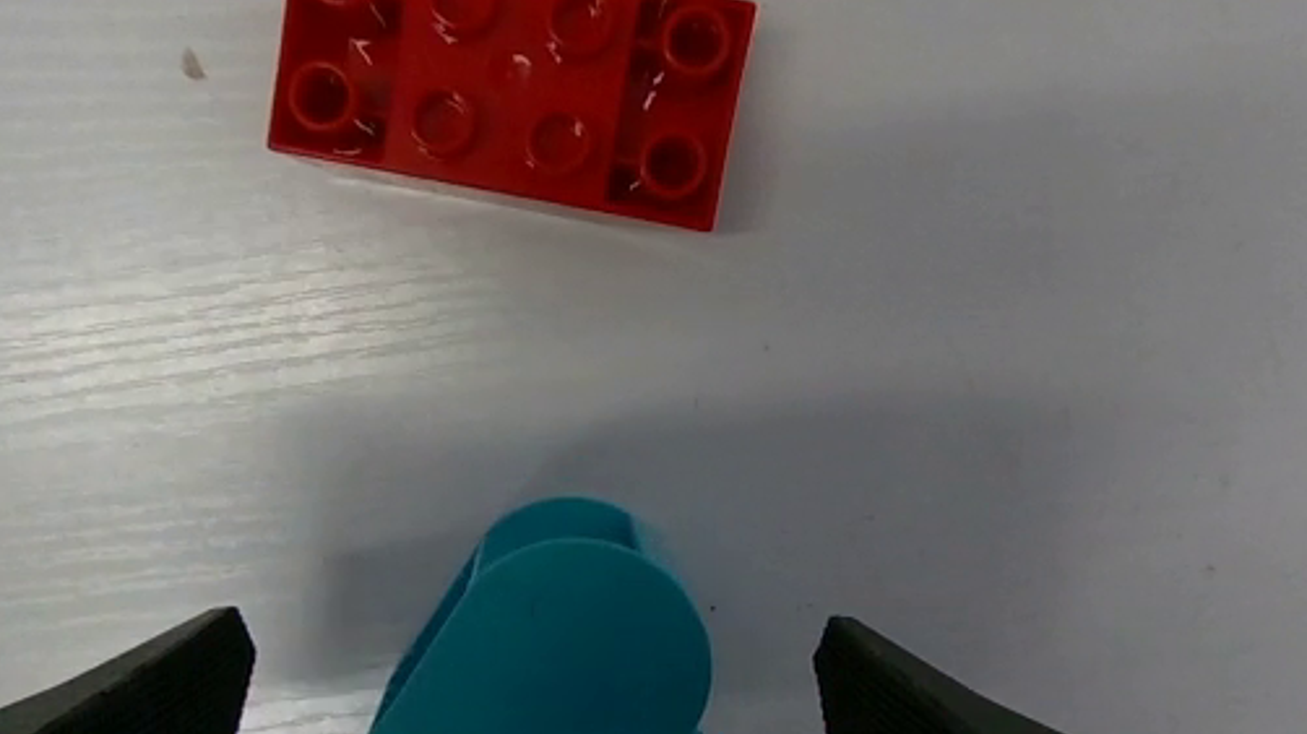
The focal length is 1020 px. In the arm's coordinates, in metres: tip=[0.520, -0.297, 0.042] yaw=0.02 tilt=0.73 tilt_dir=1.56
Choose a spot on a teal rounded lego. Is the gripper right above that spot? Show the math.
Teal rounded lego: at (548, 698)
Going straight down, the gripper lands at: (528, 629)
Gap right in the picture ≈ 0.003 m
Gap up in the picture ≈ -0.007 m
Picture right, in the arm's axes = (cos(yaw), sin(yaw)) = (cos(0.02), sin(0.02)) = (1.000, 0.020)
Picture up, in the arm's axes = (-sin(yaw), cos(yaw)) = (-0.020, 1.000)
Move = gap right * picture right + gap up * picture up = 0.003 * (1.000, 0.020) + (-0.007) * (-0.020, 1.000) = (0.003, -0.007) m
Target = tip + move = (0.520, -0.297) + (0.003, -0.007) = (0.523, -0.304) m
Length of the move = sqrt(0.003^2 + (-0.007)^2) = 0.008 m
Lined up (within 0.02 m)? 0.008 < 0.02, so yes
